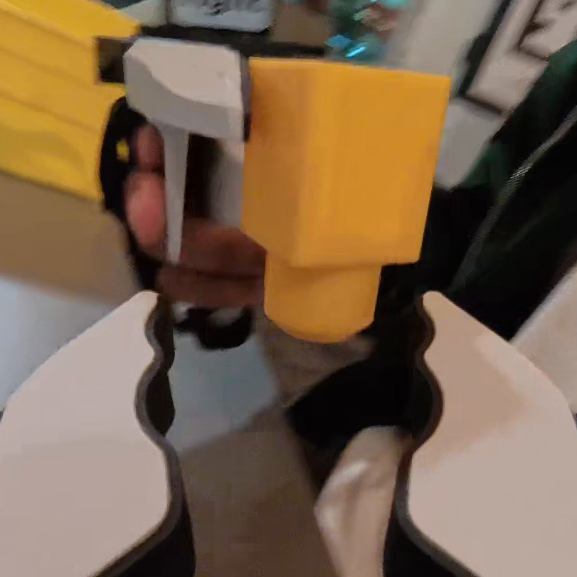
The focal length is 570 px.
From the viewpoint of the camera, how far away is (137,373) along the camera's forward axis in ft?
0.32

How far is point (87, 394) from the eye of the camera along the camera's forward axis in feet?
0.31

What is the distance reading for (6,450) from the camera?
82mm

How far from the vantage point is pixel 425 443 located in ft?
0.27

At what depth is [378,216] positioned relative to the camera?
0.12 meters

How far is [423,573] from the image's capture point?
67 millimetres

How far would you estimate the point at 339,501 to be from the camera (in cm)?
31.8

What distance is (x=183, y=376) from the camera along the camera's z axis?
28.5cm

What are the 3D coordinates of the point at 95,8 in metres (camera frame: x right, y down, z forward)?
(-0.170, -0.242, 0.535)

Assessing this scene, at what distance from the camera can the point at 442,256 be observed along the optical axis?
0.39 metres

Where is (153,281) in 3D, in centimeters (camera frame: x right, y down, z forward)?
(-5.5, -0.1, 23.8)
